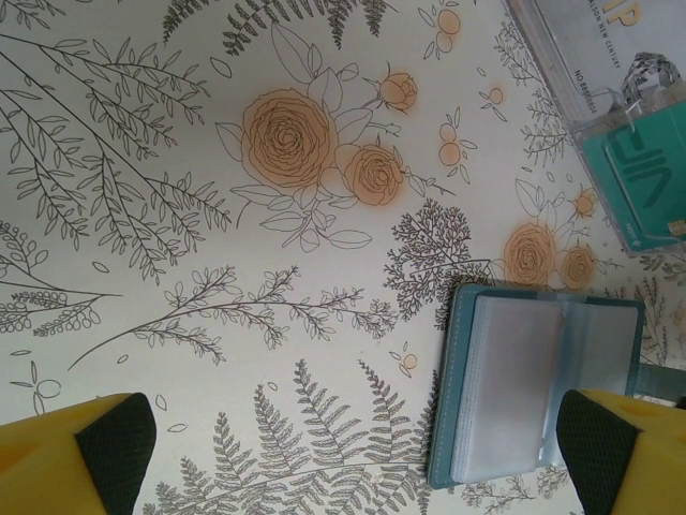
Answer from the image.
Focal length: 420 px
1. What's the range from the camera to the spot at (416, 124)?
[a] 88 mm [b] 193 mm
[b] 193 mm
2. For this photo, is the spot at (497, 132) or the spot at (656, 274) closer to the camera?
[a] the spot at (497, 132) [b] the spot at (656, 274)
[a] the spot at (497, 132)
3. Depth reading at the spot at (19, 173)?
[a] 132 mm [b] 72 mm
[a] 132 mm
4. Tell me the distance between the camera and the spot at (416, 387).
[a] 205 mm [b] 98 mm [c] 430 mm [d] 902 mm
[a] 205 mm
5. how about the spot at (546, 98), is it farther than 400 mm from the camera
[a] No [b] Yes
[a] No
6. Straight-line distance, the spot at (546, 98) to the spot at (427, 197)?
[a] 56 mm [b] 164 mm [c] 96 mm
[c] 96 mm
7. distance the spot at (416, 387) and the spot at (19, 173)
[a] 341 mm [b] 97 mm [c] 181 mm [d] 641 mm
[c] 181 mm
